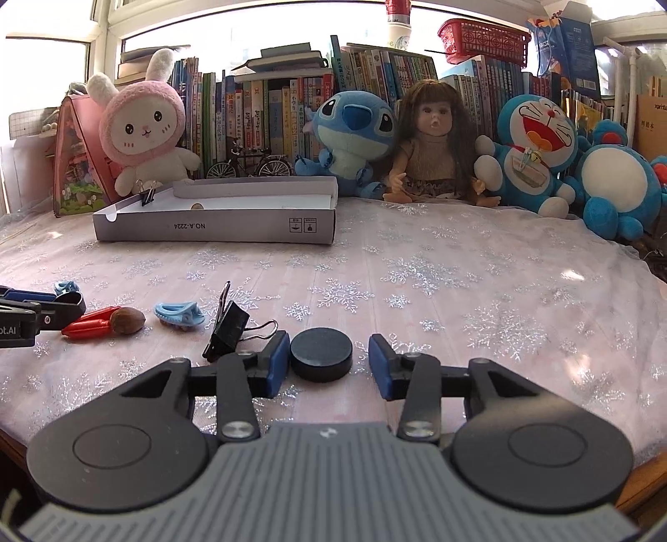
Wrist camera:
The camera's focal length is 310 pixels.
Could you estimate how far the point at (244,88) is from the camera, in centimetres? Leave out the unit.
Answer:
55.9
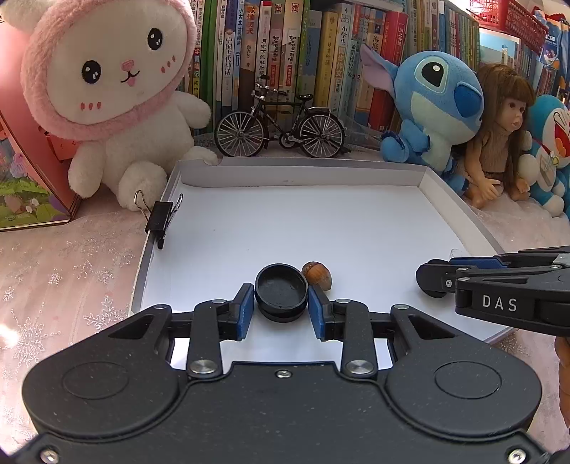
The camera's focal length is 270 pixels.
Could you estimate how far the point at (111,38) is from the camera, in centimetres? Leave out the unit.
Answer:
12.1
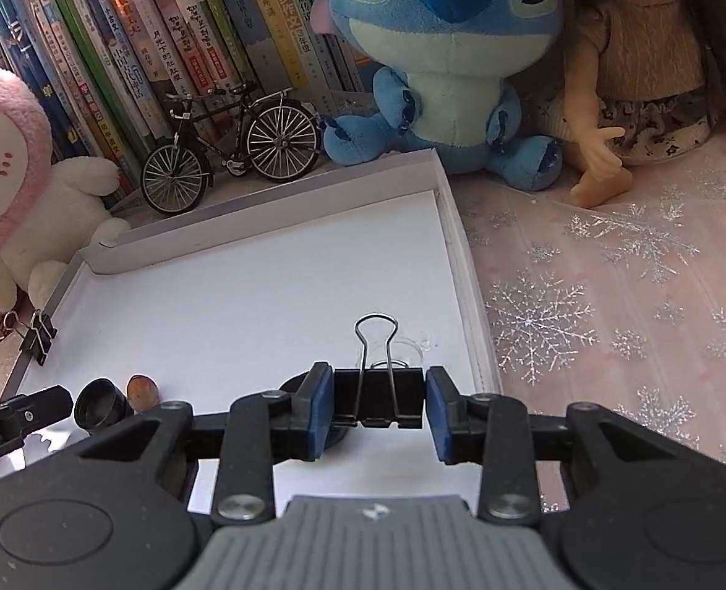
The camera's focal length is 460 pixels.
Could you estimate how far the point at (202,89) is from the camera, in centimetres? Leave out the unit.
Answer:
38.0
